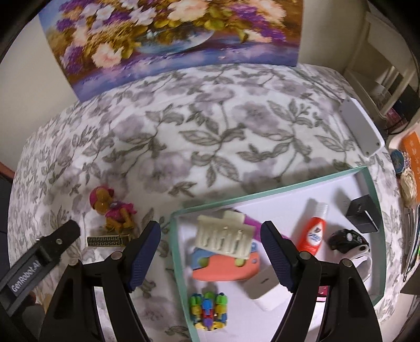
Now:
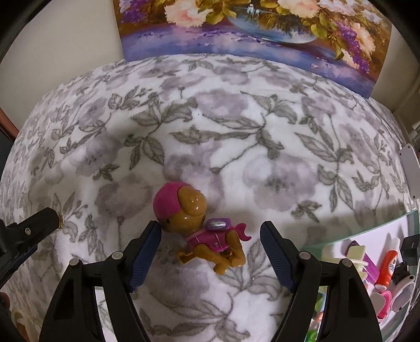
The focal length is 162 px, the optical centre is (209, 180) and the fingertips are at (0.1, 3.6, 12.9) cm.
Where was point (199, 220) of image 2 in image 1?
[106, 203]
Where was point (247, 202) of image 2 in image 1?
[140, 190]
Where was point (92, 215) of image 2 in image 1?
[71, 216]
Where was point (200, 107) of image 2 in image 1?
[116, 135]
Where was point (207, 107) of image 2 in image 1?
[120, 134]
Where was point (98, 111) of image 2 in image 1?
[67, 150]
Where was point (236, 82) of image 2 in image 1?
[144, 104]
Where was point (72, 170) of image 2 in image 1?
[58, 192]
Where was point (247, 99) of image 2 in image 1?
[143, 119]
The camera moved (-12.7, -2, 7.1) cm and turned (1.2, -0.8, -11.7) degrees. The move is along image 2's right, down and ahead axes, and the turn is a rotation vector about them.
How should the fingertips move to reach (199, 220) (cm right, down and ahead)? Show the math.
In image 1: (106, 203)
Lens distortion: too large to triangulate
Estimated depth ≈ 10.7 cm
Right of the camera = (x - centre x) * depth / focal length = (199 - 209) * 10.7 / 162 = -0.7 cm
Down from the camera = (y - centre y) * depth / focal length = (220 - 180) * 10.7 / 162 = 2.6 cm
Offset = (right, down, depth) - fingertips = (-0.7, 2.6, 10.7) - (0.1, 3.6, 12.9) = (-0.8, -1.0, -2.2) cm
Between the fingers? maybe
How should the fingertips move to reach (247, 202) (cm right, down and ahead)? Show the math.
In image 1: (140, 190)
Lens distortion: too large to triangulate
Estimated depth ≈ 13.7 cm
Right of the camera = (x - centre x) * depth / focal length = (247 - 209) * 13.7 / 162 = 3.2 cm
Down from the camera = (y - centre y) * depth / focal length = (202 - 180) * 13.7 / 162 = 1.9 cm
Offset = (right, down, depth) - fingertips = (3.2, 1.9, 13.7) - (0.1, 3.6, 12.9) = (3.1, -1.7, 0.8) cm
Between the fingers? maybe
